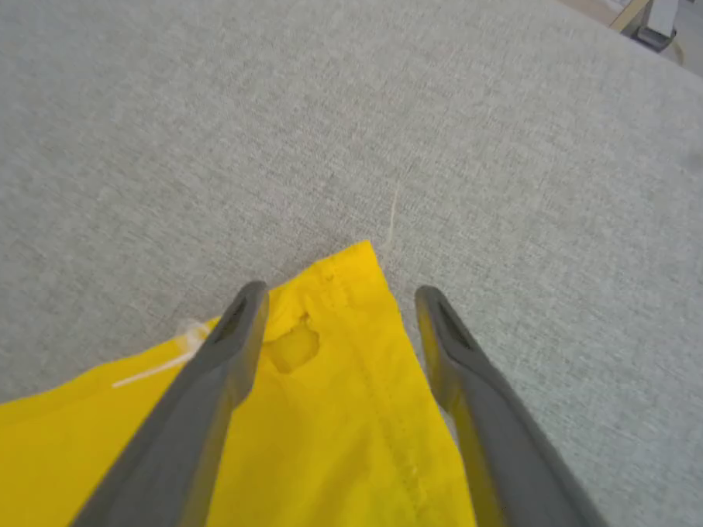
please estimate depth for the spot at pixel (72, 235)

11.8 centimetres

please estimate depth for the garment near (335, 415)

11.3 centimetres

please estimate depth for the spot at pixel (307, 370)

11.5 centimetres

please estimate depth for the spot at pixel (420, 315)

10.4 centimetres

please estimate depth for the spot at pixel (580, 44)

17.6 centimetres

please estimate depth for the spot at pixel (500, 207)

14.1 centimetres

